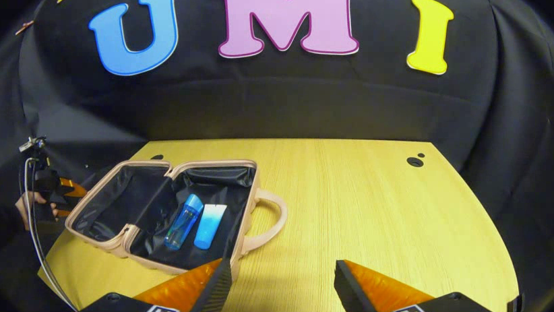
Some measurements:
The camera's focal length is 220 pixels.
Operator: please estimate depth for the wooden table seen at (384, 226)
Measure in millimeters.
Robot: 402 mm
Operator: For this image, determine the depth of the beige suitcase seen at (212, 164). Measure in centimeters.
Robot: 53.7 cm
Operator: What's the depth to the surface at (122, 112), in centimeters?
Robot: 60.8 cm
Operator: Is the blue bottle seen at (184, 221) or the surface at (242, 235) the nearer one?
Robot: the surface at (242, 235)
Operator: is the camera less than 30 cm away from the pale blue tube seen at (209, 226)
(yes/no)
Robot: no
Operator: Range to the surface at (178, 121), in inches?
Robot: 26.6 in
